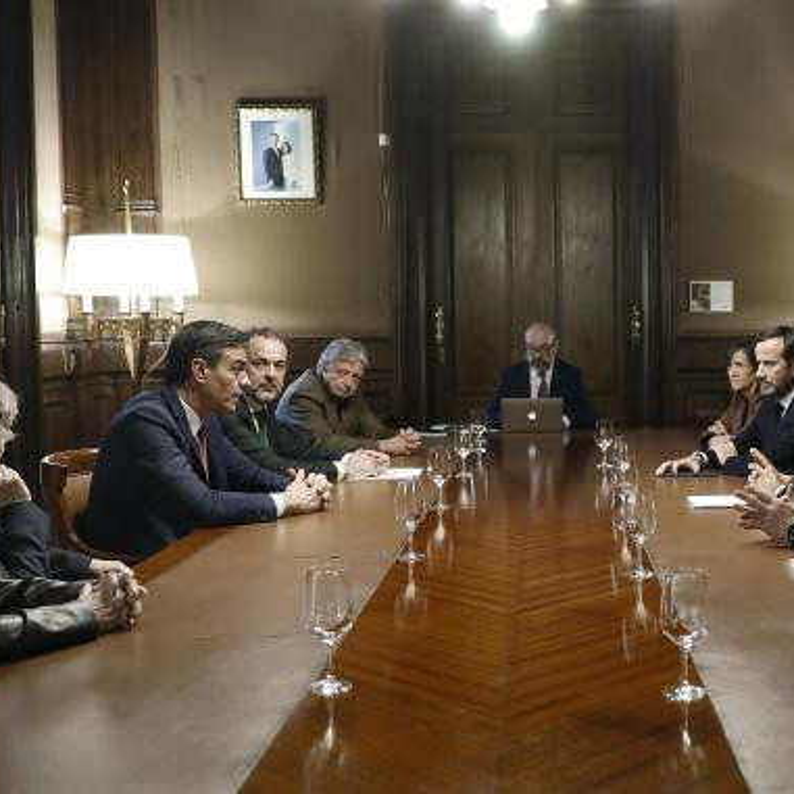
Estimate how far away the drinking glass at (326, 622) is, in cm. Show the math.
Edge pixels: (329, 562), (329, 697)
Actual size: about 19.2 cm
Size in the image = 697 - 562 = 135 px
Focal length: about 1350 px
Depth = focal length * actual size / size in the image = 1350 * 19.2 / 135 = 192.0 cm
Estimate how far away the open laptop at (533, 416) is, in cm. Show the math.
Edge pixels: (499, 417), (565, 417)
Actual size: about 30.7 cm
Size in the image = 565 - 499 = 66 px
Depth = focal length * actual size / size in the image = 1350 * 30.7 / 66 = 628.0 cm
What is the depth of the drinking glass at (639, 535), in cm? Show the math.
Edge pixels: (637, 489), (641, 581)
Actual size: about 19.7 cm
Size in the image = sqrt((641 - 637)^2 + (581 - 489)^2) = 92 px
Depth = focal length * actual size / size in the image = 1350 * 19.7 / 92 = 289.1 cm
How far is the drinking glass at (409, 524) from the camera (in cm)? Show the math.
Edge pixels: (411, 477), (411, 564)
Actual size: about 19.1 cm
Size in the image = 564 - 477 = 87 px
Depth = focal length * actual size / size in the image = 1350 * 19.1 / 87 = 296.4 cm
